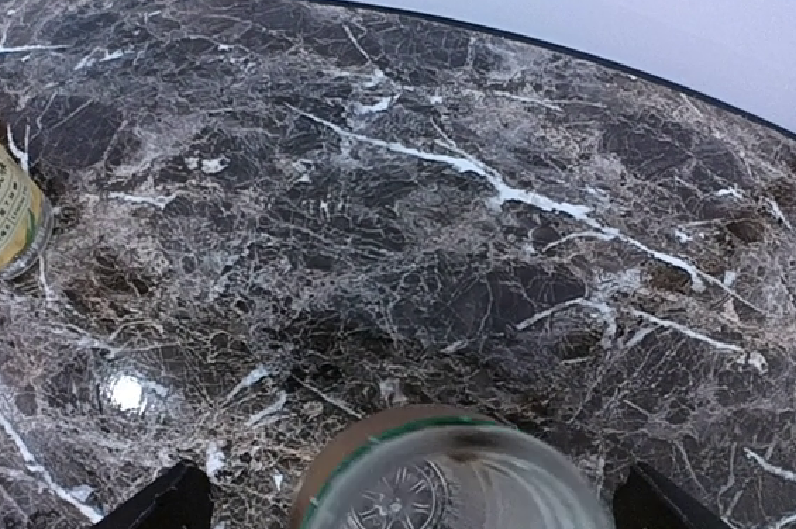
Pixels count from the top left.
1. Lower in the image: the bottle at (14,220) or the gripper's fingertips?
the gripper's fingertips
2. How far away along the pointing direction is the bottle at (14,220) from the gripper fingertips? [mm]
124
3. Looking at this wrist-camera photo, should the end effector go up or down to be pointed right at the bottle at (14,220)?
up
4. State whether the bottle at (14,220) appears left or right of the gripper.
left
